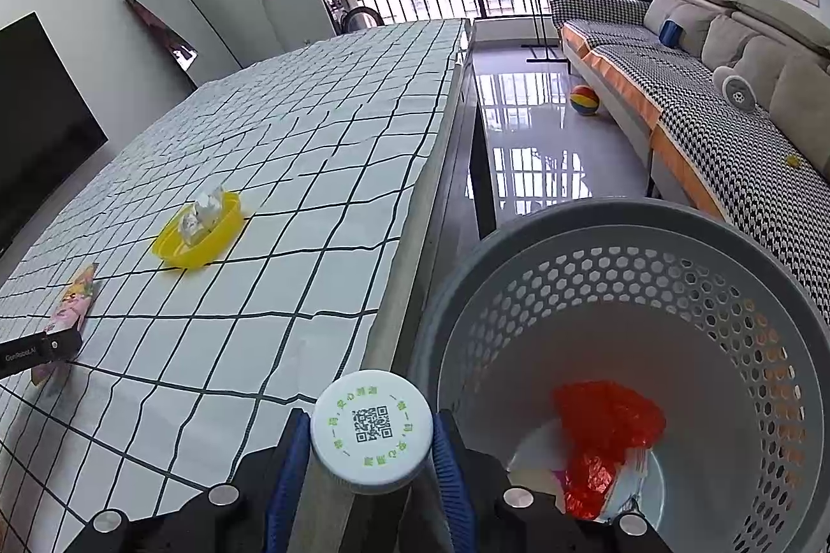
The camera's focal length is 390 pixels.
Q1. Ignore everything else; how wide is the white round bottle cap in inches? Number only.
A1. 1.4

Q2. For this image, determine the depth of the white round bottle cap. Give it in inches. Number only.
A2. 4.3

Q3. i need the depth for the crumpled red plastic bag
Give it in inches. Number only.
A3. 11.2

